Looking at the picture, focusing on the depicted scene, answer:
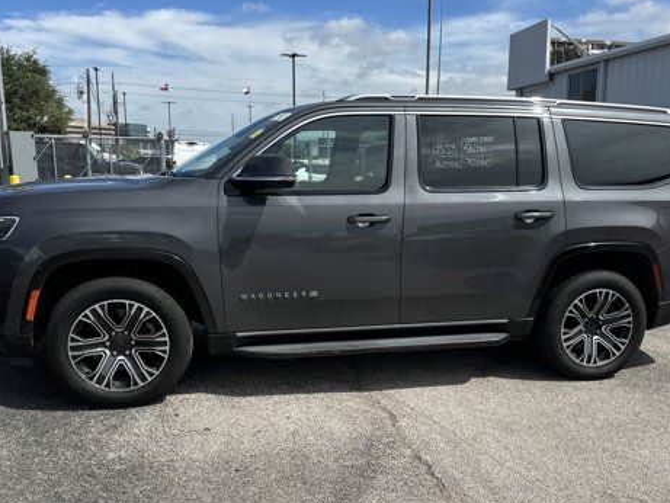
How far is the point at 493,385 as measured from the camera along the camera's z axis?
4901 millimetres

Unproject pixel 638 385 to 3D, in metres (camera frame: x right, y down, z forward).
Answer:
(2.22, 0.98, 4.96)

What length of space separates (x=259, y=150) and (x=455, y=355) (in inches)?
95.3

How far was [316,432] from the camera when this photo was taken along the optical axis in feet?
13.2

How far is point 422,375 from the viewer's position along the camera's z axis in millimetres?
5115

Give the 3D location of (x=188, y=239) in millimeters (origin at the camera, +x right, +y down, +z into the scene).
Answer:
(-895, -74, 4234)

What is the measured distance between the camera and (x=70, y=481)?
338cm

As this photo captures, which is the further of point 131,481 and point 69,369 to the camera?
point 69,369

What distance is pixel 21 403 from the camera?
4.41 m

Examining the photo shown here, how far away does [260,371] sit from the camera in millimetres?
5119

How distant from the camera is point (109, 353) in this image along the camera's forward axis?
4279mm

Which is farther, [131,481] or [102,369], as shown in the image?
[102,369]

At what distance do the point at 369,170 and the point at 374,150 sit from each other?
0.47 ft

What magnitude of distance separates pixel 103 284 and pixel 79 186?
25.4 inches

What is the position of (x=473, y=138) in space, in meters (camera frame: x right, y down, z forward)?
(0.95, -0.77, 4.79)

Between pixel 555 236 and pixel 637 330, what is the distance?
101 cm

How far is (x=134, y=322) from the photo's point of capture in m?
4.29

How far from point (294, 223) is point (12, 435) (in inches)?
80.9

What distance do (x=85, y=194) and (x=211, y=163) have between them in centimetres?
85

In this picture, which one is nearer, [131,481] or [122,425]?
[131,481]

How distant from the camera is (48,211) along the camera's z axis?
13.6ft
